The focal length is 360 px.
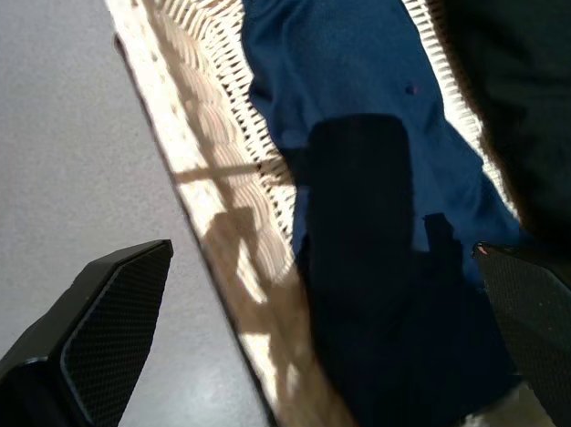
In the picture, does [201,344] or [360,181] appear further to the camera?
[201,344]

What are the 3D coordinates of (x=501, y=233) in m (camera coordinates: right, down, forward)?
(0.118, 0.011, 0.194)

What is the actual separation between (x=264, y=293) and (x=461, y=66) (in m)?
0.17

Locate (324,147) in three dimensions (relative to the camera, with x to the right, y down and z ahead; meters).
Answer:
(0.020, -0.034, 0.186)

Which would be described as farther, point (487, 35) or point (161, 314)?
point (161, 314)

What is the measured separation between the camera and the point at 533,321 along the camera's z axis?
0.08 metres

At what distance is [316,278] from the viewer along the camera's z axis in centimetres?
19.2

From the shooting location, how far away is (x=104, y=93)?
0.62 m

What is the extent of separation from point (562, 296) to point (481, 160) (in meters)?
0.14

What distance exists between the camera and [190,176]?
6.40 inches

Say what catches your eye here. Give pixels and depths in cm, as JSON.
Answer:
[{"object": "navy cloth", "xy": [359, 179], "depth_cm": 18.2}]

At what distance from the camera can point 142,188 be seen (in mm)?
607

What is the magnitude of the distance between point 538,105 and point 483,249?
0.387ft

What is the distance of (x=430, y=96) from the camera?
0.19 metres

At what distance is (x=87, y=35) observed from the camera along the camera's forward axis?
62.1 centimetres

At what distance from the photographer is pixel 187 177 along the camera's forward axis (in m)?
0.16

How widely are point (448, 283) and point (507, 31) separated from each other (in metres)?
0.13

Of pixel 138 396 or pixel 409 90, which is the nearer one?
pixel 409 90
